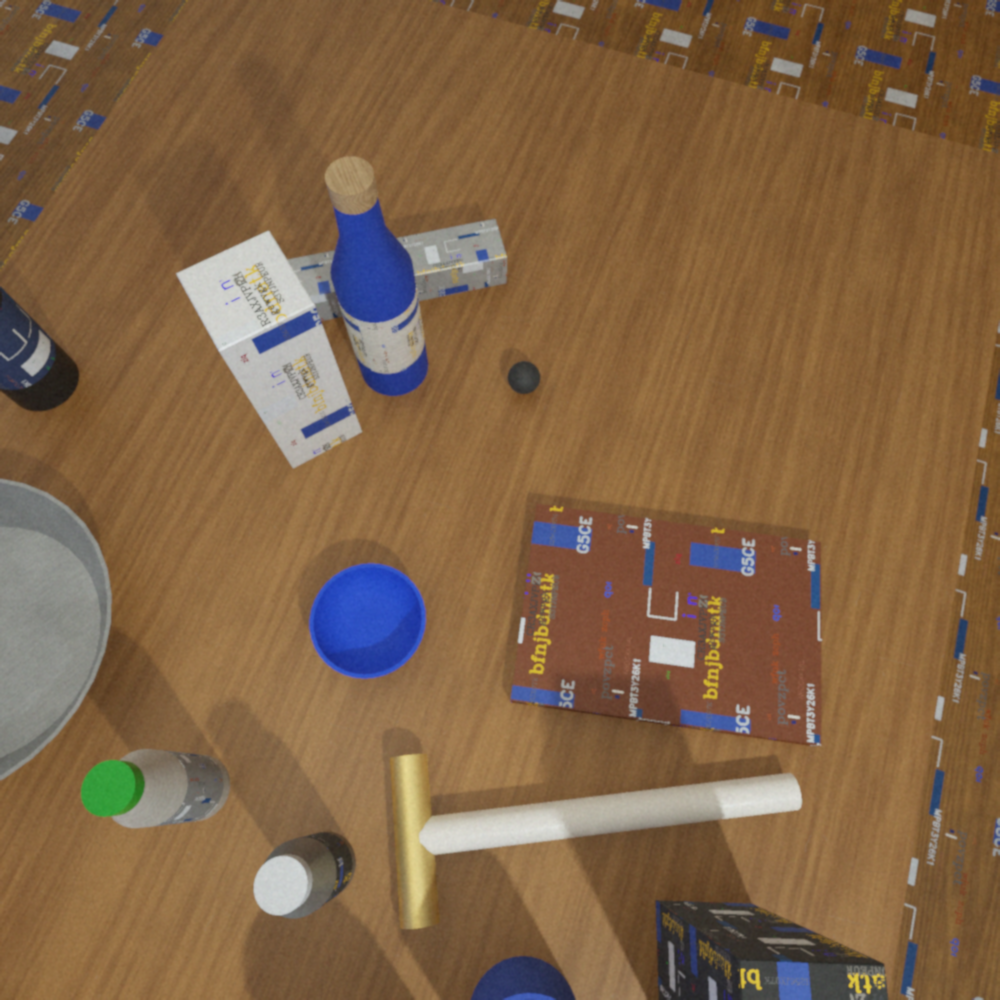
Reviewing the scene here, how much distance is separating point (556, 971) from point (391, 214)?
649mm

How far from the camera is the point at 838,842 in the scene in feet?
1.85

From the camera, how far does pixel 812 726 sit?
0.58m

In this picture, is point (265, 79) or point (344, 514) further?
point (265, 79)

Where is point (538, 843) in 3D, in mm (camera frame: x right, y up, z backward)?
(28, -247, -564)

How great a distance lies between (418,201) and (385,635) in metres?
0.42

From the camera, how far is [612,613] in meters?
0.60

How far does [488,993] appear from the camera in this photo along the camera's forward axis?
0.47 m

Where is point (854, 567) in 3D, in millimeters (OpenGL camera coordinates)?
(288, -55, -636)

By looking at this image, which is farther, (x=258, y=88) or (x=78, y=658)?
(x=258, y=88)

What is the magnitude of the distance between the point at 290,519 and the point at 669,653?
322mm

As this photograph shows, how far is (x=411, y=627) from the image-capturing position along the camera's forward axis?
0.61 metres

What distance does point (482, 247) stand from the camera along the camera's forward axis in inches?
27.28

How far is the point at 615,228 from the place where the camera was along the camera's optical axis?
749 millimetres

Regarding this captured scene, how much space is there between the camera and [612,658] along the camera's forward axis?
59.3cm

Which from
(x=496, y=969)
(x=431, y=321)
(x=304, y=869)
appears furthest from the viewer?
(x=431, y=321)

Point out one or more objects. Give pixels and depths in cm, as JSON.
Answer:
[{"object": "bottle", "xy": [304, 874], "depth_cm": 44.4}]

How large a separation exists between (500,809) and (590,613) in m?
0.16
